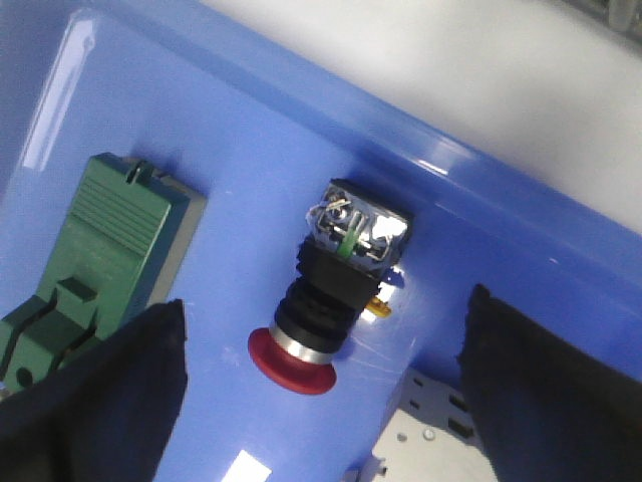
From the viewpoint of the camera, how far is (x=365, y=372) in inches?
8.41

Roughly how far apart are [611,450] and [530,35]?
0.544 feet

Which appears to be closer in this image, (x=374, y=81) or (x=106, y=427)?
(x=106, y=427)

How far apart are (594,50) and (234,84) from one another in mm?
143

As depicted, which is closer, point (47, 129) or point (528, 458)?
point (528, 458)

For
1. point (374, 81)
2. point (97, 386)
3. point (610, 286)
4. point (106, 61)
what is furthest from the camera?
point (106, 61)

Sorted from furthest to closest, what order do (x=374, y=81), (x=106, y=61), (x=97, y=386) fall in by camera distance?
(x=106, y=61) > (x=374, y=81) > (x=97, y=386)

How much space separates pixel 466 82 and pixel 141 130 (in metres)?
0.149

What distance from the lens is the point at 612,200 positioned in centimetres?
18.7

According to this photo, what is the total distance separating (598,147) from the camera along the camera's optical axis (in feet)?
0.613

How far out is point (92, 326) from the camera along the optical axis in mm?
216

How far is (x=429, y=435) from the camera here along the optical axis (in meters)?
0.172

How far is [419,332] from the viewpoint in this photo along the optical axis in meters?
0.207

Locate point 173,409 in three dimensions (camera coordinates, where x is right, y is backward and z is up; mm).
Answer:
(-31, -104, -40)

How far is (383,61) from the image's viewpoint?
20.6cm

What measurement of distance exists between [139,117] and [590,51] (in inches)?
7.62

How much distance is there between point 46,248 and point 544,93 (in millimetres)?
247

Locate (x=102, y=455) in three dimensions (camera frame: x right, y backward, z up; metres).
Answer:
(-0.033, -0.075, -0.036)

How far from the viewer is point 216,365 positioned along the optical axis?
23.8 cm

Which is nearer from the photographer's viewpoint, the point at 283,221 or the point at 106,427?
the point at 106,427

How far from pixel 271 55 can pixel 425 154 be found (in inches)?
2.77

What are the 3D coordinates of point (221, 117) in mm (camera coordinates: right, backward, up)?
(-46, -223, 46)

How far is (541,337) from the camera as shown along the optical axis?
3.53 inches
